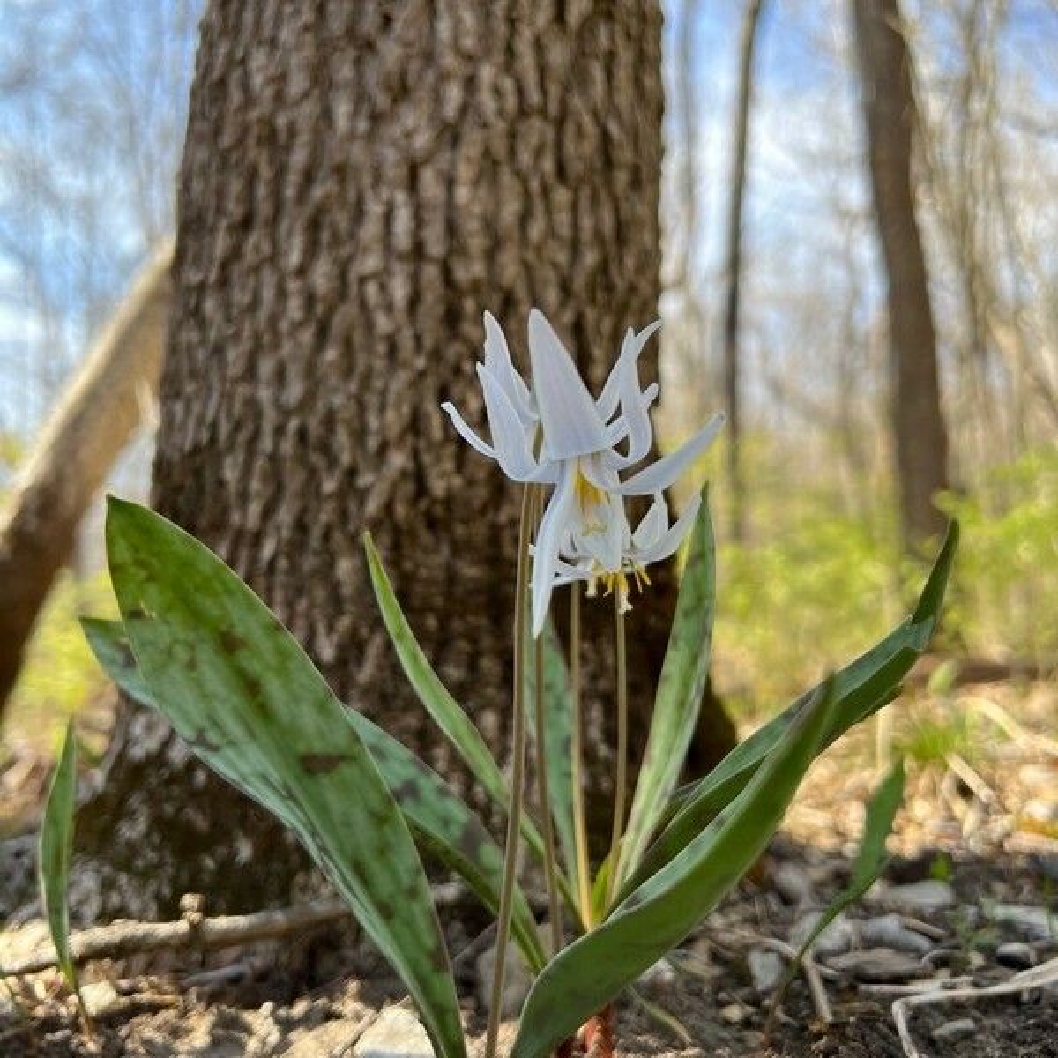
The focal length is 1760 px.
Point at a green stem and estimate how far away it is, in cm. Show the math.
Pixel: (577, 762)
Opposite edges: (573, 582), (584, 928)
Apparent size = √((584 − 573)² + (928 − 582)²) = 346 px
Actual size ≈ 8.4 cm
Distance = focal length × actual size ÷ apparent size = 1760 × 8.4 ÷ 346 = 42.7 cm
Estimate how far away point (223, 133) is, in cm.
53.5
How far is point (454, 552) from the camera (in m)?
0.520
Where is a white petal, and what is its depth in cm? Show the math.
Pixel: (551, 545)
Opposite edges: (533, 637), (568, 462)
Apparent size = √((568 − 533)² + (637 − 462)²) = 178 px
Actual size ≈ 3.4 cm
Distance = focal length × actual size ÷ apparent size = 1760 × 3.4 ÷ 178 = 33.6 cm
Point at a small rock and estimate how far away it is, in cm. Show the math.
Pixel: (879, 965)
Opposite edges: (827, 961), (928, 968)
Apparent size = √((928 − 827)² + (968 − 961)²) = 101 px
Actual size ≈ 2.7 cm
Distance = focal length × actual size ÷ apparent size = 1760 × 2.7 ÷ 101 = 47.0 cm
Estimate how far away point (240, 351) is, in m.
0.527
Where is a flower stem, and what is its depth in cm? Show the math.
Pixel: (543, 780)
Opposite edges: (533, 487), (554, 953)
Apparent size = √((554 − 533)² + (953 − 487)²) = 466 px
Actual size ≈ 10.3 cm
Distance = focal length × actual size ÷ apparent size = 1760 × 10.3 ÷ 466 = 38.9 cm
